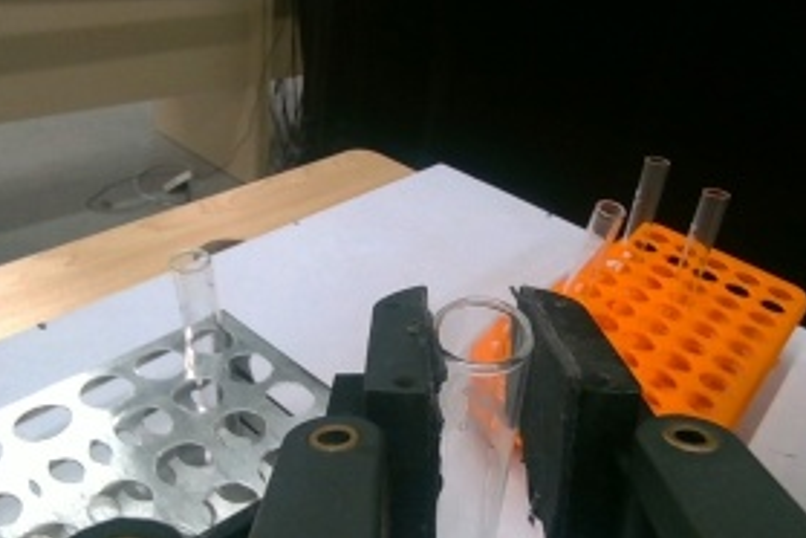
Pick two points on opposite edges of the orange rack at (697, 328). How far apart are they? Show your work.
True size: about 11.9 cm
Edges: (588, 267), (766, 374)
Size in the image = sqrt((766 - 588)^2 + (374 - 267)^2) = 208 px
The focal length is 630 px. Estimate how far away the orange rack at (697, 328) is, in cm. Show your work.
Depth = focal length * true size / size in the image = 630 * 11.9 / 208 = 36.0 cm
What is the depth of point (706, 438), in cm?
7.2
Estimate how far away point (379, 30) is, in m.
1.364
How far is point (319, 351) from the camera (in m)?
0.377
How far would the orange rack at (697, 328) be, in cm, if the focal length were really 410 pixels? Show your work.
Depth = focal length * true size / size in the image = 410 * 11.9 / 208 = 23.5 cm
